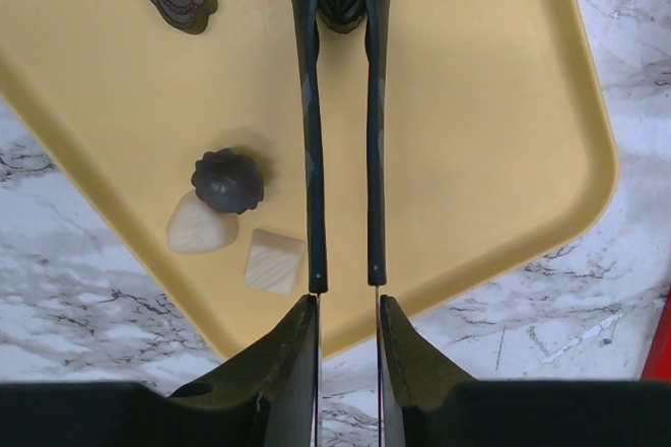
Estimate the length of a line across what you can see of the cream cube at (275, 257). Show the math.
Real size ≈ 2.7 cm
Endpoints: (268, 292), (280, 236)
Size in the image = √((280 - 268)² + (292 - 236)²) = 57 px
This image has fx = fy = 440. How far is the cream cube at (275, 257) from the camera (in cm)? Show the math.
Distance = focal length × real size / size in the image = 440 × 2.7 / 57 = 20.8 cm
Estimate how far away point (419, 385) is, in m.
0.074
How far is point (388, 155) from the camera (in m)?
0.207
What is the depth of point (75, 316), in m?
0.230
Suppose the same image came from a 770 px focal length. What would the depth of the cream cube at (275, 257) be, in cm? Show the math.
Distance = focal length × real size / size in the image = 770 × 2.7 / 57 = 36.5 cm
